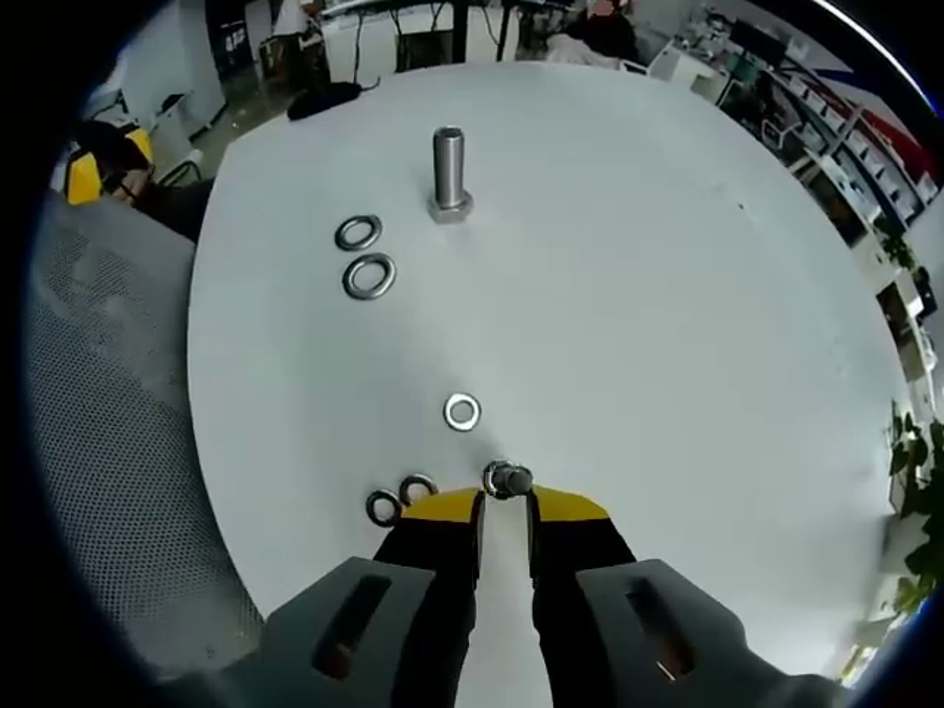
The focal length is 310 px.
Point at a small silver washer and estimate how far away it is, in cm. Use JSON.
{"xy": [457, 398], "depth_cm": 16.2}
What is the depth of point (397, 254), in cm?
19.6
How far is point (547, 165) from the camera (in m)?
0.25
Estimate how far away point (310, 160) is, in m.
0.24
